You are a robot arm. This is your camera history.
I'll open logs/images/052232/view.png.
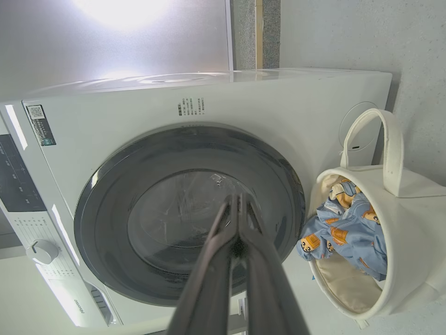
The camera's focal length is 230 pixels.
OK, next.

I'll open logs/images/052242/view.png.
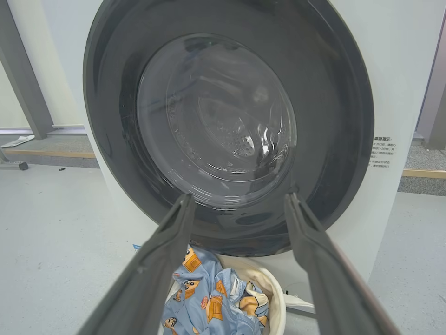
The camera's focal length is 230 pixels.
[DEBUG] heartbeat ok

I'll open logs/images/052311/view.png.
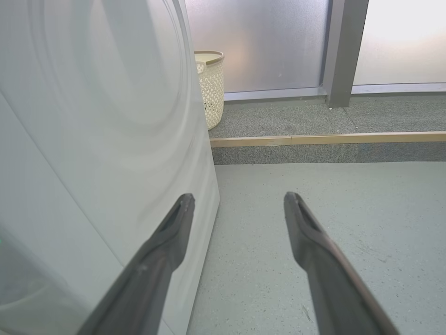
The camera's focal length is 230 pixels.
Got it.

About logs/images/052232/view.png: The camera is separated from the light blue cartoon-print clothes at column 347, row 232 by 39 centimeters.
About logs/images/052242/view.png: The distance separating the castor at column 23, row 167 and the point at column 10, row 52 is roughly 81 centimeters.
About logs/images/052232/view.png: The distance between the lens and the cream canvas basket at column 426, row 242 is 31 centimeters.
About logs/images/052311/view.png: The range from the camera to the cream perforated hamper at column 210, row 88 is 80 centimeters.
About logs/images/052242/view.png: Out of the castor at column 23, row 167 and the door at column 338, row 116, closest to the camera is the door.
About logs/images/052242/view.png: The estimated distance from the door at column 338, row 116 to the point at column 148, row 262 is 28 centimeters.
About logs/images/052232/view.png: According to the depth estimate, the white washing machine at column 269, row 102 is 43 centimeters from the camera.
